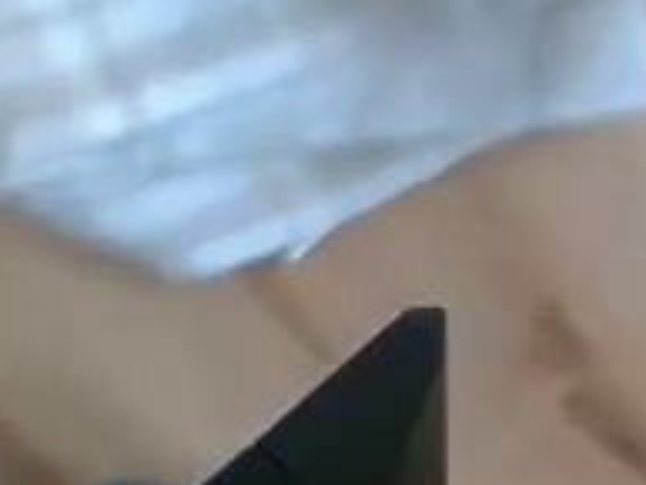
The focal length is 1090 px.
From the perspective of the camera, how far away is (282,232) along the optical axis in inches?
8.80

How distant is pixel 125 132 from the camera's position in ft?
0.67

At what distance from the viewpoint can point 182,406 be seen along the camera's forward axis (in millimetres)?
255

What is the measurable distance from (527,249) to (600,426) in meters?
0.04

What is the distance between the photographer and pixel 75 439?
0.867 feet

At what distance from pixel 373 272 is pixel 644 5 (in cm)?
8.4

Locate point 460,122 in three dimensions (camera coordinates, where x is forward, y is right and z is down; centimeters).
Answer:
(19.8, 2.6, -2.2)

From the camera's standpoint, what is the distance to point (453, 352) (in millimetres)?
236

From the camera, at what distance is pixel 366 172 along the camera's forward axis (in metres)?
0.21

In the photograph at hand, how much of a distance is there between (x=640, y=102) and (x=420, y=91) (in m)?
0.04

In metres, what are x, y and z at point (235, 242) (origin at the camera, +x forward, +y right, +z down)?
(0.224, -0.016, 0.000)

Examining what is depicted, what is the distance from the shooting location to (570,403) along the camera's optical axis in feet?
0.77

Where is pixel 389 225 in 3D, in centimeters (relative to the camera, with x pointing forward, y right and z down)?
(22.9, 1.5, -0.4)

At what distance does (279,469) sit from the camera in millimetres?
73

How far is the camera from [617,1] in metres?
0.17

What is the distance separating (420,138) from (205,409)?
88 millimetres

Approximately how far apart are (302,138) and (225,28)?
0.03 metres
